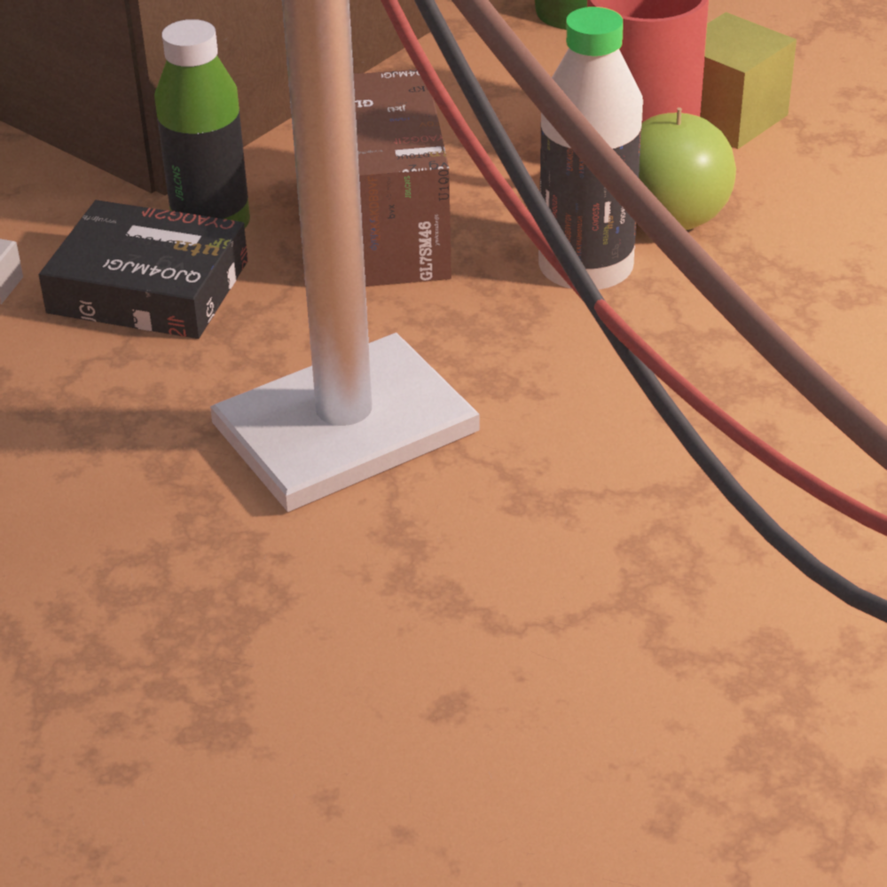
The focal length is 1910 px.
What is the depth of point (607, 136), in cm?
103.7
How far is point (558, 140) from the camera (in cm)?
104.7
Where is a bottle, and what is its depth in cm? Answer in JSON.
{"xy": [618, 123], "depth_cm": 103.5}
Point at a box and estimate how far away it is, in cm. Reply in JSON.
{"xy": [145, 269], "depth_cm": 107.8}
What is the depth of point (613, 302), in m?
1.095
